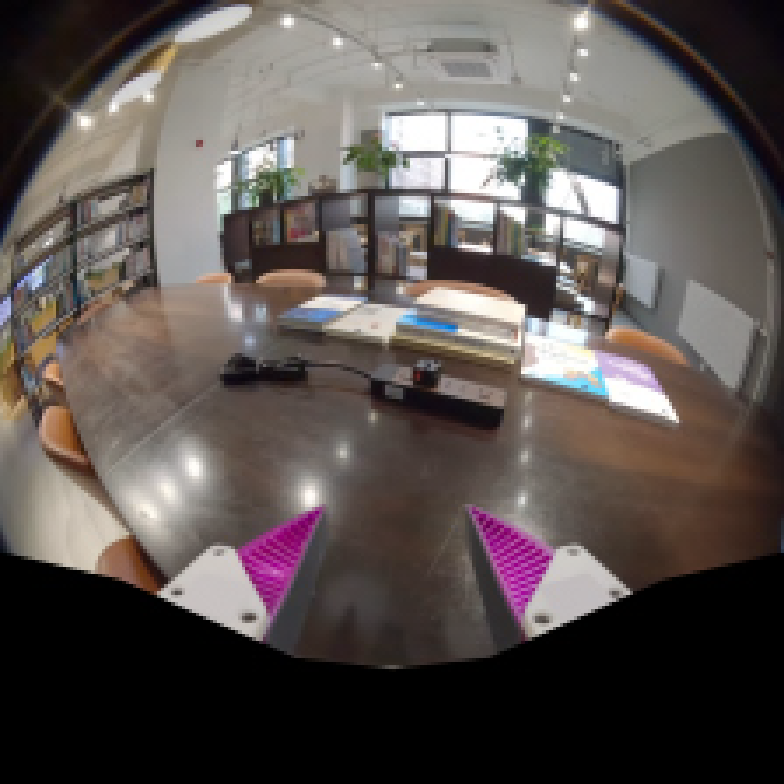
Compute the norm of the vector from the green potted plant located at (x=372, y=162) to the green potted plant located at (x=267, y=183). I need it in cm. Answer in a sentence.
Between the green potted plant located at (x=372, y=162) and the green potted plant located at (x=267, y=183), the distance is 90.7 centimetres.

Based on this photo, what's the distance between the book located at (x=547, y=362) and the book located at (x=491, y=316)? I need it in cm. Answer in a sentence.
Between the book located at (x=547, y=362) and the book located at (x=491, y=316), the distance is 15.9 centimetres.

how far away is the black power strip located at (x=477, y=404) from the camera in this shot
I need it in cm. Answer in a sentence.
Seen from the camera, the black power strip located at (x=477, y=404) lies at a depth of 43.9 centimetres.

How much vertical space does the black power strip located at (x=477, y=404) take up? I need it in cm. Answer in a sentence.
The black power strip located at (x=477, y=404) rises 3.3 centimetres from the table.

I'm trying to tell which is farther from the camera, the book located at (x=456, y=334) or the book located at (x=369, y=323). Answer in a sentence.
In this photo, of the book located at (x=456, y=334) and the book located at (x=369, y=323), the more distant one is the book located at (x=369, y=323).

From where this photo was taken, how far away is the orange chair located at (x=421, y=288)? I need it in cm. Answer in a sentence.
Looking through the camera, the orange chair located at (x=421, y=288) is about 105.0 centimetres away.

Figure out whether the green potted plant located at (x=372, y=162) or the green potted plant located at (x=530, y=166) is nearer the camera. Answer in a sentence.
Between the green potted plant located at (x=372, y=162) and the green potted plant located at (x=530, y=166), the nearer to the camera turns out to be the green potted plant located at (x=530, y=166).

